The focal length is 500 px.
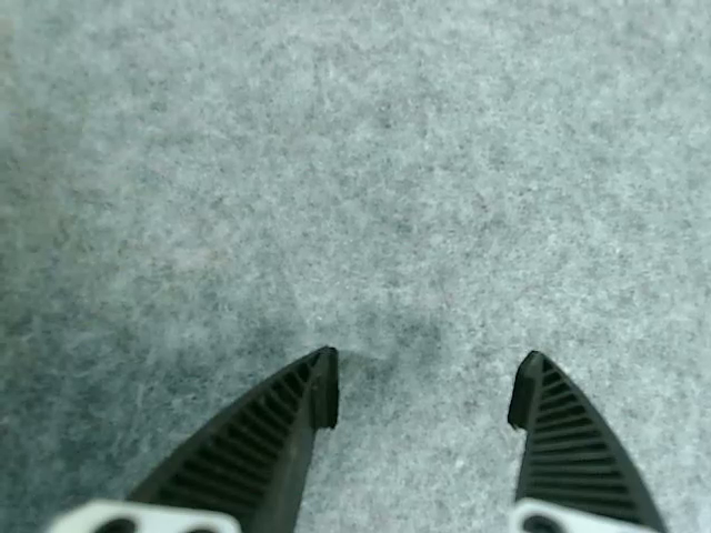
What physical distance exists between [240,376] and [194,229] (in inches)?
1.68

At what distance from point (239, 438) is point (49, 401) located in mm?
62

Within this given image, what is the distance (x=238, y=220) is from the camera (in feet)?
0.47

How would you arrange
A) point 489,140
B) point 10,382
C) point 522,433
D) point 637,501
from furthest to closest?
point 489,140
point 522,433
point 10,382
point 637,501

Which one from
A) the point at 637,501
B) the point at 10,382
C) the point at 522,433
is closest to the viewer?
the point at 637,501

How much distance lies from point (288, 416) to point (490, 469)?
69mm

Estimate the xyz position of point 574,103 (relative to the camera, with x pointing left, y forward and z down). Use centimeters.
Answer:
(-7.3, 17.7, -5.7)

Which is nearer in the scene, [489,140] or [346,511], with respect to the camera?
[346,511]

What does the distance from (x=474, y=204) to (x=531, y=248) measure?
22mm

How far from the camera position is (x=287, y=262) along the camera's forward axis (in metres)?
0.14

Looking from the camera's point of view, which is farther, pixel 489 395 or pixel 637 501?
pixel 489 395

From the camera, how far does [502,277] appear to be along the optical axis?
15.3 cm

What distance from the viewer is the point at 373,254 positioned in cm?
14.7

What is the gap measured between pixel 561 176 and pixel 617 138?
0.03 metres

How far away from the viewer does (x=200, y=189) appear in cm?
14.2

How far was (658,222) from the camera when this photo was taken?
17.0 cm

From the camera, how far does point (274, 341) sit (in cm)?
13.6

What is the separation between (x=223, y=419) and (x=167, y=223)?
2.63 inches

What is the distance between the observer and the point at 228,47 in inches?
6.11

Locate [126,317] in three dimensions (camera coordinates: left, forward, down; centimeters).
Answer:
(6.3, 13.0, 1.3)

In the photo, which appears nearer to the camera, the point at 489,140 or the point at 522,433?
the point at 522,433

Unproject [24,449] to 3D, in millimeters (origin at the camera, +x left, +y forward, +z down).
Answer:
(81, 119, 43)

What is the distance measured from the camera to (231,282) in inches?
5.42
